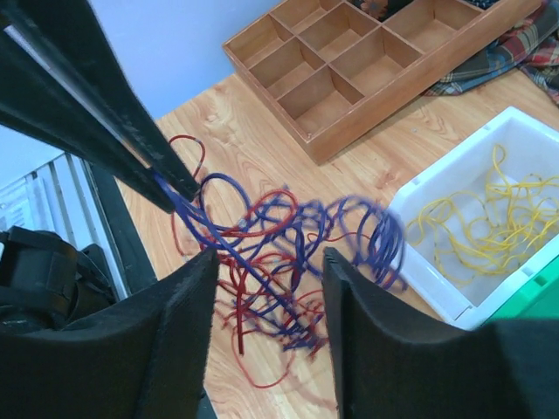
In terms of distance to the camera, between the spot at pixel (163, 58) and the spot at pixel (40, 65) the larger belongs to the spot at pixel (163, 58).
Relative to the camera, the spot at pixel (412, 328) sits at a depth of 2.8 inches.
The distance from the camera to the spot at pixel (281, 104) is 19.0 inches.
